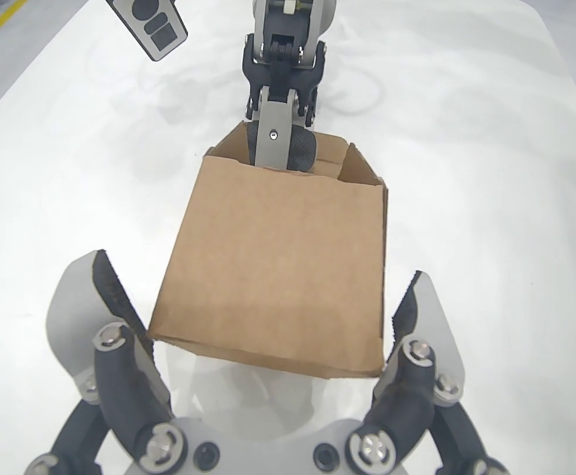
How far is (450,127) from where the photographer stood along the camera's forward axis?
0.270 meters

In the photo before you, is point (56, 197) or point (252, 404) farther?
point (56, 197)

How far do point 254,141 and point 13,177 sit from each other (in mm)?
197

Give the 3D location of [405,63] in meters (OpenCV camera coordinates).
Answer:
(0.123, -0.182, 0.308)

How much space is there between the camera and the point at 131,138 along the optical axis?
23.0 centimetres

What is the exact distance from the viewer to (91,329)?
2.84 inches

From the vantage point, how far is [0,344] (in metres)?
0.147

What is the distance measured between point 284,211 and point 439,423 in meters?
0.089

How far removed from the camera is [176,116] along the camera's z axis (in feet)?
0.803

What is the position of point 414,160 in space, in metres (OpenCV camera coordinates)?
(0.106, -0.064, 0.246)

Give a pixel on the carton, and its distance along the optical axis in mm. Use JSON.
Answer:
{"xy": [275, 261], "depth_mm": 107}

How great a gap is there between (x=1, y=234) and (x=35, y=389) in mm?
117

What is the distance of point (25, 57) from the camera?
1243mm

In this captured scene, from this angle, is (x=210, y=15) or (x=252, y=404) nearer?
(x=252, y=404)

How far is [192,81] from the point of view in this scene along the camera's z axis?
10.51 inches

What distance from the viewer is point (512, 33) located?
1.211 ft

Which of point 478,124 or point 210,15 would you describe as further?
point 210,15

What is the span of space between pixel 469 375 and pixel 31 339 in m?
0.270
